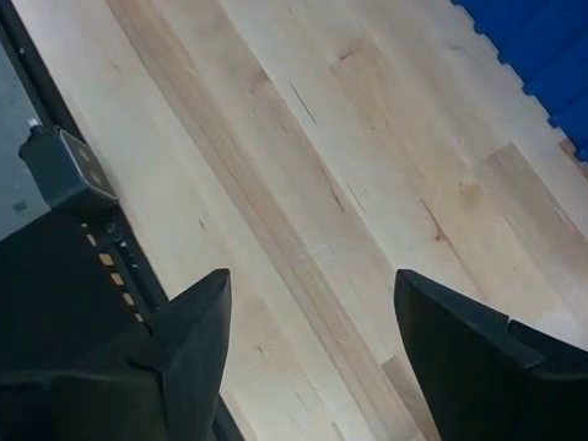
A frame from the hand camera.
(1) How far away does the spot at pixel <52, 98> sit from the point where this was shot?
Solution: 28.8 cm
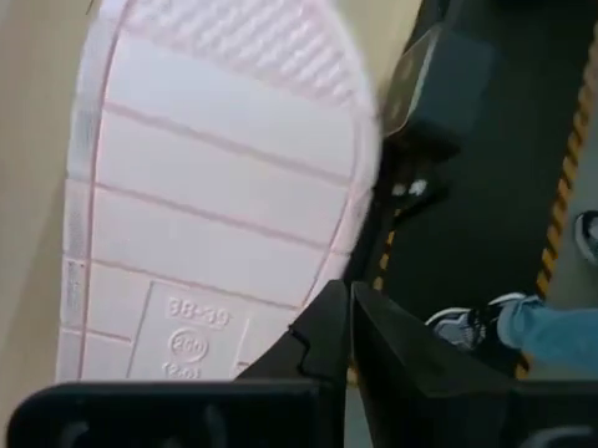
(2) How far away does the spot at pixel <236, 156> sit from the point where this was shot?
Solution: 12.9 cm
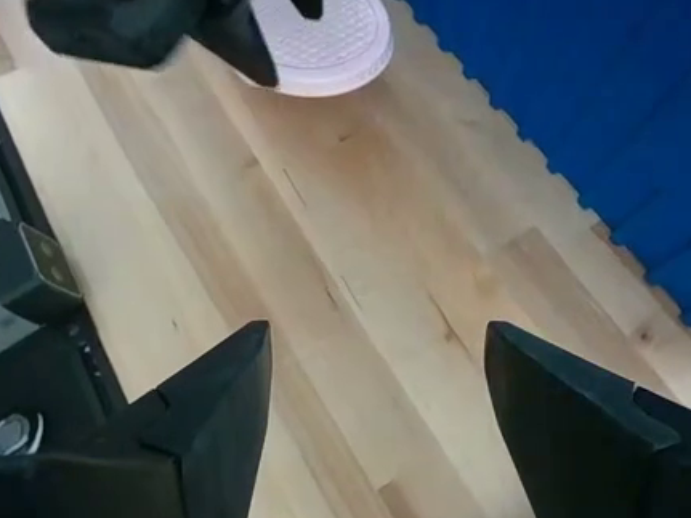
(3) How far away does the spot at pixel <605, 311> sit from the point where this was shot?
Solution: 32.4 cm
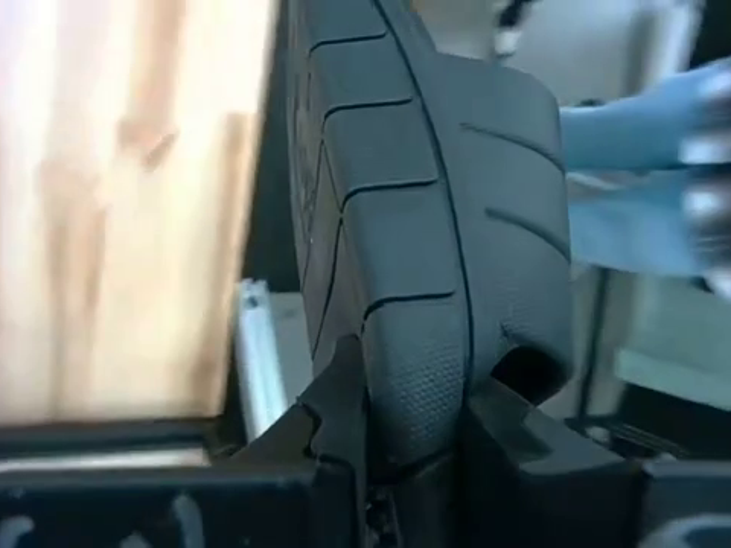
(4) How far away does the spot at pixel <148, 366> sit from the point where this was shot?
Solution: 35.8 cm
